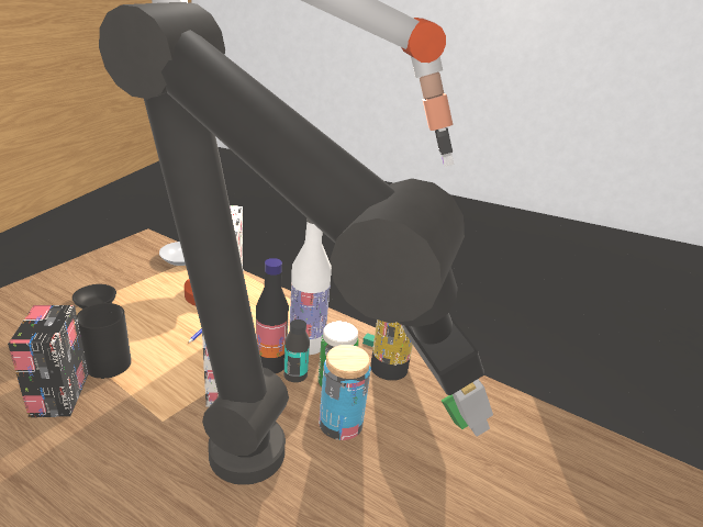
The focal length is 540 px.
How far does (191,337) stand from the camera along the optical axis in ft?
3.60

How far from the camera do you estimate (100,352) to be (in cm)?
95.6

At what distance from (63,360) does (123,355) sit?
0.441 feet

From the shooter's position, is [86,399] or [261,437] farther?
[86,399]

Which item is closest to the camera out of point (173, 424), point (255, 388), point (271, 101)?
point (271, 101)

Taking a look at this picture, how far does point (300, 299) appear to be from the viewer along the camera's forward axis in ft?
3.39

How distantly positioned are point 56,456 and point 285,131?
26.40 inches

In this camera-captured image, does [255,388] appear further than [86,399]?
No

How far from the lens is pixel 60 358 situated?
2.800 feet

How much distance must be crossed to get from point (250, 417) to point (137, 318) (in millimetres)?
510

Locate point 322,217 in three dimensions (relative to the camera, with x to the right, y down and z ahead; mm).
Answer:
(-25, -39, 466)

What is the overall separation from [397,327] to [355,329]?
3.05 inches

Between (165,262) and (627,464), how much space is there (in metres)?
1.09

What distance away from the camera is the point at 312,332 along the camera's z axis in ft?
3.50

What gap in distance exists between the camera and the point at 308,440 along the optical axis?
2.961 ft

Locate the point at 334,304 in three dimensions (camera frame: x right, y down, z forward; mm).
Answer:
(-90, 219, 2857)

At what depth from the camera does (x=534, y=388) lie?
2.42 metres

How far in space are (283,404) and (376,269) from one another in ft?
1.57

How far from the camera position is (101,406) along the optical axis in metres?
0.93

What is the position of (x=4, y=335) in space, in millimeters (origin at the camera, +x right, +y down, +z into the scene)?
(-685, 142, 1063)

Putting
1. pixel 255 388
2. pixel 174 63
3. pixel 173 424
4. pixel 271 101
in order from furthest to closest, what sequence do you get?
pixel 173 424 → pixel 255 388 → pixel 174 63 → pixel 271 101

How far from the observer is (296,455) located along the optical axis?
875 mm

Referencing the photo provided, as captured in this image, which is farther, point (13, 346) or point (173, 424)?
point (173, 424)
